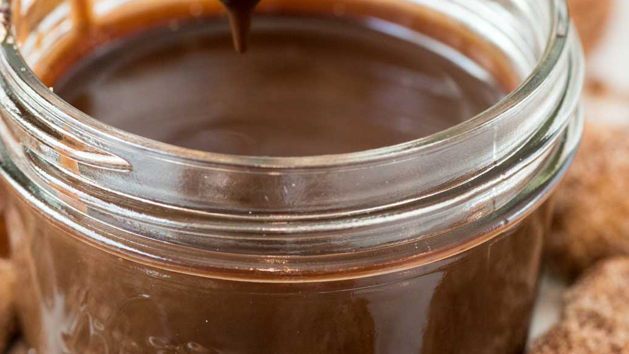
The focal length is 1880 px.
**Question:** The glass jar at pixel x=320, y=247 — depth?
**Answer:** approx. 0.226 meters

